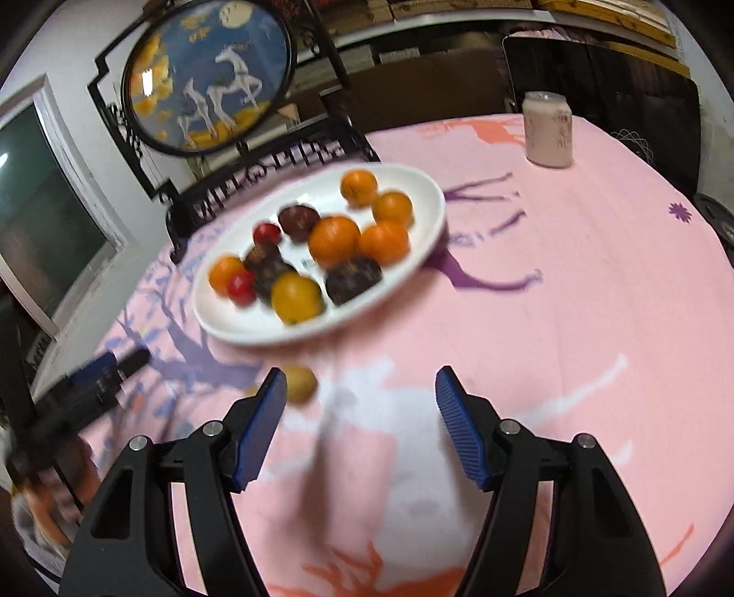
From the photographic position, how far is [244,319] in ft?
0.76

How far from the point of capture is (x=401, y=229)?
206 mm

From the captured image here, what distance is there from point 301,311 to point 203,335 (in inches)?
5.40

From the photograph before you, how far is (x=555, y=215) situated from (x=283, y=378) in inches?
9.90

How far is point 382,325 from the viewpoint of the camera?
19.3cm

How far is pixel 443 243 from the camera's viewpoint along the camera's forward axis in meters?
0.23

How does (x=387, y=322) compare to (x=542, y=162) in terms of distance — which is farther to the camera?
(x=542, y=162)

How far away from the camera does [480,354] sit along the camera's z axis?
154 mm

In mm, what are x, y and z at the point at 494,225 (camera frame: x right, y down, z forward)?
(113, -64, 220)

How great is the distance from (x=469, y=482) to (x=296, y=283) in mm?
160

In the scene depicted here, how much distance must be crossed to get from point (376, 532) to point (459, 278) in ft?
0.56

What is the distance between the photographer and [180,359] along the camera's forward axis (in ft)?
0.78

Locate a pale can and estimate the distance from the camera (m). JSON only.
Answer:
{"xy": [548, 129], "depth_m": 0.225}

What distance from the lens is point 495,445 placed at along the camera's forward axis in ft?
0.23

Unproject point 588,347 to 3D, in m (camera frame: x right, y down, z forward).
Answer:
(0.133, 0.028, 0.126)

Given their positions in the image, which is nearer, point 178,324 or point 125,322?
point 178,324

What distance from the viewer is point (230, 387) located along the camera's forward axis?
19.6 cm

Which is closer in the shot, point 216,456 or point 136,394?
point 216,456
